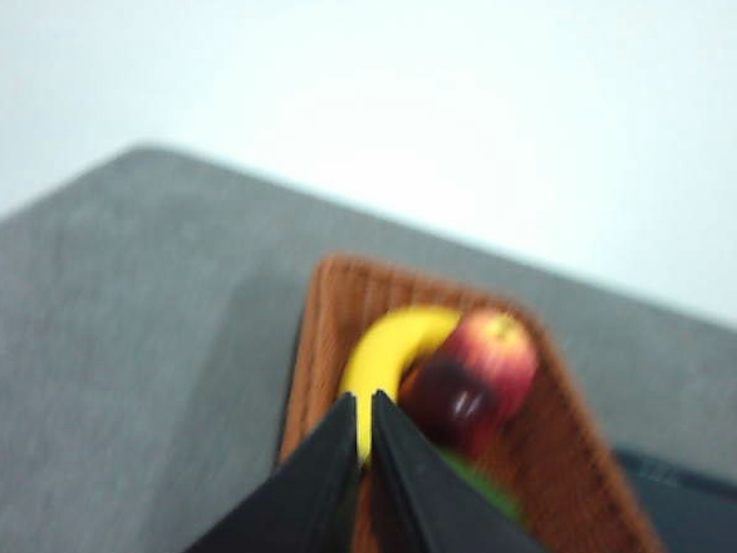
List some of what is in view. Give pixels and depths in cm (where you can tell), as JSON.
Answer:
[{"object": "avocado", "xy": [481, 487]}, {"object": "banana", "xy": [387, 352], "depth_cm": 38.5}, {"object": "basket", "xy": [319, 347], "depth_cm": 34.6}]

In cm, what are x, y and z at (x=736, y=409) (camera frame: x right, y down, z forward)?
(38.0, 13.7, 59.6)

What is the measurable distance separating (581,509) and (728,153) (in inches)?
23.30

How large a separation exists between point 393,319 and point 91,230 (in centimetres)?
28.5

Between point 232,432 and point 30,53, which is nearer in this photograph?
point 232,432

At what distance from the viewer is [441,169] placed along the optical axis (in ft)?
2.441

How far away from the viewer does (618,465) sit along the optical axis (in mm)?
442

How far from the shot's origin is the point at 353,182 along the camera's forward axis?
0.756 m

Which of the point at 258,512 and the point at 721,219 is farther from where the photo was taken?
the point at 721,219

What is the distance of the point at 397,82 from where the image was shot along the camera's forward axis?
0.696m

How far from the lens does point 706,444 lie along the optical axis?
0.516 metres

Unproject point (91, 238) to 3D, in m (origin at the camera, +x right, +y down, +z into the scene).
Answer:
(-0.240, -0.033, 0.494)

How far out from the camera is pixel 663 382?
0.596 metres

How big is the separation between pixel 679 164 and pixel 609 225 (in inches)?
4.38

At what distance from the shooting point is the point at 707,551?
0.389 metres

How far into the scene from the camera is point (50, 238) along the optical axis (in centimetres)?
47.4

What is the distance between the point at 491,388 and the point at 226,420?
166 millimetres
